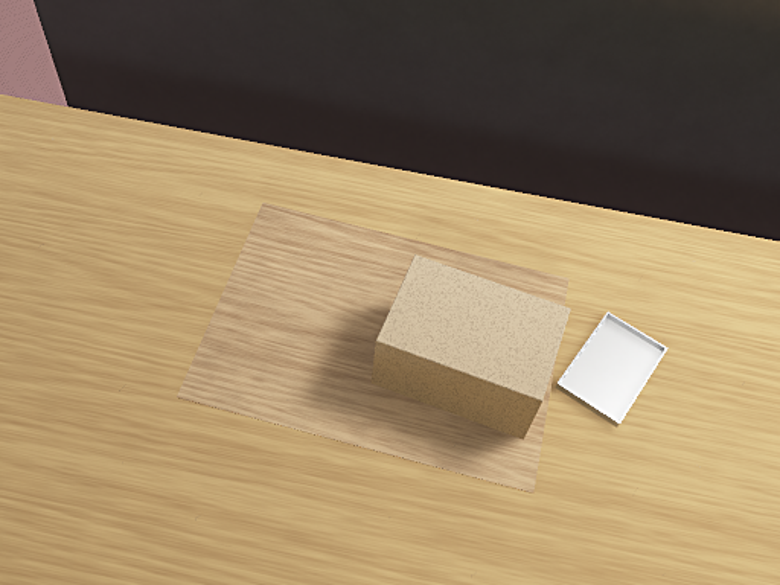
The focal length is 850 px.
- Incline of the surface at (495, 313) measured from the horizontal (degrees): 0°
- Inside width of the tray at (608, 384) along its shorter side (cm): 7.2 centimetres
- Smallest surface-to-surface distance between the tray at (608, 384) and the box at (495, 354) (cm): 1.5 centimetres
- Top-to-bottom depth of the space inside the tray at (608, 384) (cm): 0.8 centimetres
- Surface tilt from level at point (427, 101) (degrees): 90°
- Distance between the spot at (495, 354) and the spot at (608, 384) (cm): 16.7 centimetres
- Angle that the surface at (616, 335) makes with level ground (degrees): 1°
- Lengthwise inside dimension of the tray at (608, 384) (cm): 11.2 centimetres
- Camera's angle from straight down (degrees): 34°
